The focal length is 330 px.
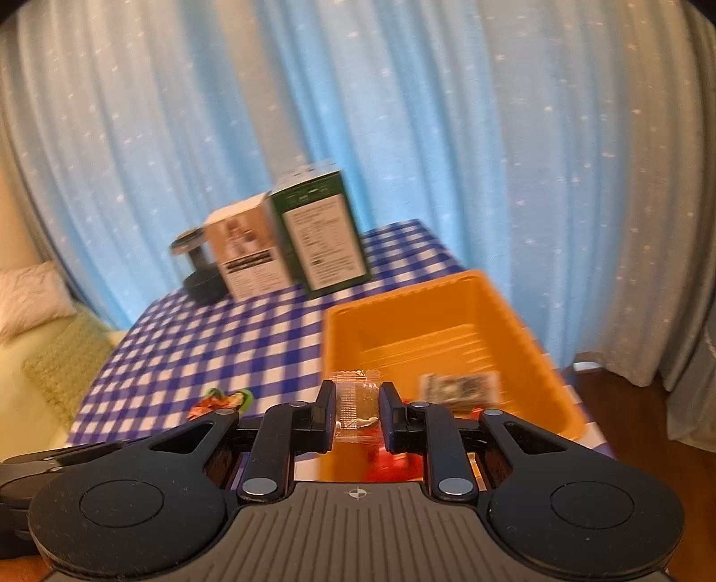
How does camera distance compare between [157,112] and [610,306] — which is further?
[610,306]

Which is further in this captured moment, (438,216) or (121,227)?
(121,227)

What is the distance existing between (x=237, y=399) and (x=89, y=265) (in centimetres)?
132.5

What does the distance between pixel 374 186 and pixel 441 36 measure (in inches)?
16.71

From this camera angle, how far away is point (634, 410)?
886 mm

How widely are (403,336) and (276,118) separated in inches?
22.96

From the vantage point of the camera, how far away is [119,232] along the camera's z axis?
99.6 centimetres

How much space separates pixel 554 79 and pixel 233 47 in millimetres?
753

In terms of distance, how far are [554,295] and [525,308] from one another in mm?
102

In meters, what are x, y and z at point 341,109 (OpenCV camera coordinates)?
(-0.039, -0.501, 0.732)

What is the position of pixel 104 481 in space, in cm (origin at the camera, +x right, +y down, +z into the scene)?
(-5.2, 3.5, 4.7)

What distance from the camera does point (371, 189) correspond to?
79.1 cm

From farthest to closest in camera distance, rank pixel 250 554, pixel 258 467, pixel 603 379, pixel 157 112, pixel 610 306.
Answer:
pixel 603 379, pixel 610 306, pixel 157 112, pixel 258 467, pixel 250 554

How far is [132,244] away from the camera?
1028 millimetres

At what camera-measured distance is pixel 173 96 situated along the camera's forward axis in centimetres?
69.6

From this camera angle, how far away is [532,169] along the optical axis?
0.689 metres

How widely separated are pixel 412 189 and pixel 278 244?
368 mm

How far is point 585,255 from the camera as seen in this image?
31.65 inches

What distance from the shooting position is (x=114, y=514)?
0.039 m

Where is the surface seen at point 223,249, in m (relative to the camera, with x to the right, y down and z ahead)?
(-0.269, -0.122, 0.631)

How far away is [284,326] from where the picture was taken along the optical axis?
21.86 inches

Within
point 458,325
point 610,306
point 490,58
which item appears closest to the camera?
point 458,325

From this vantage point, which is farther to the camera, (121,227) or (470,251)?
(121,227)
